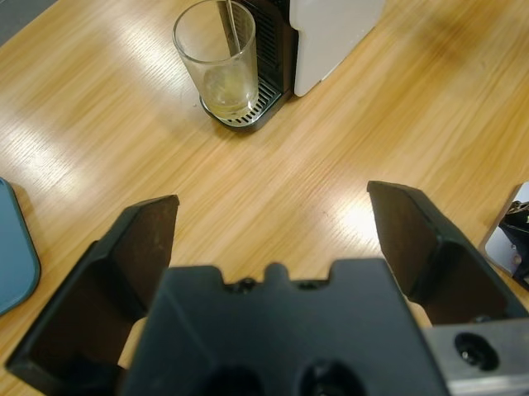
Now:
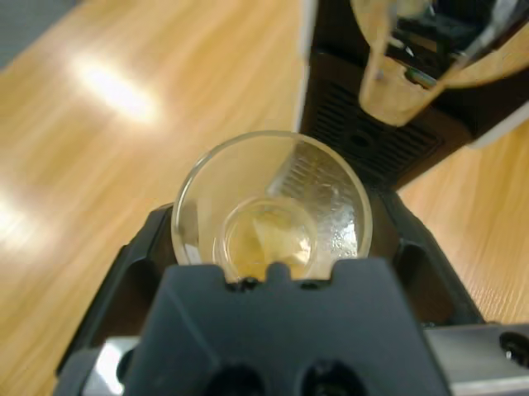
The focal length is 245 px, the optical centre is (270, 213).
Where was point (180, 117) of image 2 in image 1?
[164, 34]
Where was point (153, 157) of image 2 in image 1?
[142, 59]
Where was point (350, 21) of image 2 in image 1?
out of view
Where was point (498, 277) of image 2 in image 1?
[368, 162]
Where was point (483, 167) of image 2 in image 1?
[382, 86]
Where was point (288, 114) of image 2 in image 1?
hidden
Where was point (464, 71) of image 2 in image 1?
out of view
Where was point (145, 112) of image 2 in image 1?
[142, 30]
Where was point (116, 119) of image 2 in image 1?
[123, 33]
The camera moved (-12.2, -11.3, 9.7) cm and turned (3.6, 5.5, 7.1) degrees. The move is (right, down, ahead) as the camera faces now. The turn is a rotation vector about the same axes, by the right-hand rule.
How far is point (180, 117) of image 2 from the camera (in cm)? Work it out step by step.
Same point in image 1: (164, 34)
Lens distortion: small
Corrected for the turn = (164, 34) rotated by (-3.6, -5.5, -7.1) degrees = (119, 64)
Shift in x = 119 - 180 = -61 px
Pixels from centre = 119 - 270 = -151 px
Depth = (focal length * move right - pixels from centre * move ahead) / shift = (245 * (-12.2) - (-151) * 9.7) / (-61) = (-2989 - (-1464.7)) / (-61) = -1524.3 / (-61) = 25.0 cm
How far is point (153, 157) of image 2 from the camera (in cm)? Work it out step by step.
Same point in image 1: (142, 59)
Lens distortion: small
Corrected for the turn = (142, 59) rotated by (-3.6, -5.5, -7.1) degrees = (98, 90)
Shift in y = 90 - 157 = -67 px
Pixels from centre = 90 - 213 = -123 px
Depth = (focal length * move down - pixels from centre * move ahead) / shift = (245 * (-11.3) - (-123) * 9.7) / (-67) = (-2768.5 - (-1193.1)) / (-67) = -1575.4 / (-67) = 23.5 cm
